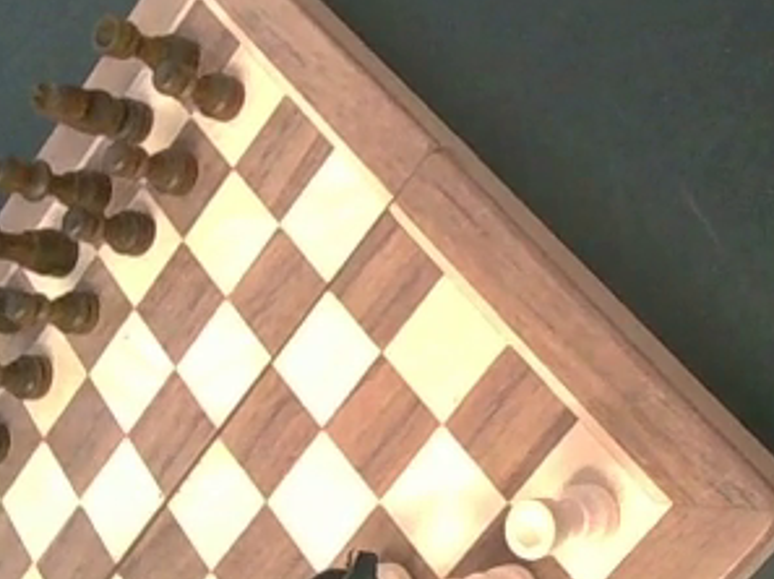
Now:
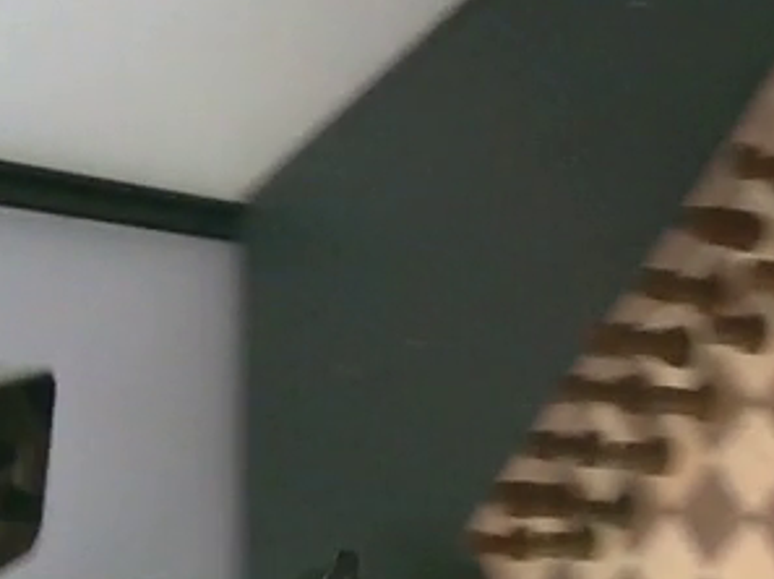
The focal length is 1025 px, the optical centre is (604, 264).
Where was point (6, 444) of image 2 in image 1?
moved
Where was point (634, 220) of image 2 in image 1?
[38, 123]
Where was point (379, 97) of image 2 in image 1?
out of view
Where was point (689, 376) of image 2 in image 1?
[65, 285]
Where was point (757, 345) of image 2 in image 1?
[140, 246]
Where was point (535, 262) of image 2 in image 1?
out of view
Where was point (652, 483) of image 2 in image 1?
[27, 408]
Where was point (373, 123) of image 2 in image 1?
out of view
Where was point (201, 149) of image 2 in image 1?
out of view
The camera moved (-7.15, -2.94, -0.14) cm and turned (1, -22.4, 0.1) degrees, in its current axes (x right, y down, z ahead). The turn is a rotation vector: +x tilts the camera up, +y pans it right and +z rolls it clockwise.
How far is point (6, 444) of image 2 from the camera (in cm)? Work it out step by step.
Same point in image 1: it moved, so can't triangulate
Estimated depth: about 21.4 cm
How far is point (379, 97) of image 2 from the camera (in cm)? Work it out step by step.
Same point in image 1: out of view, so can't triangulate
Estimated depth: about 70.5 cm
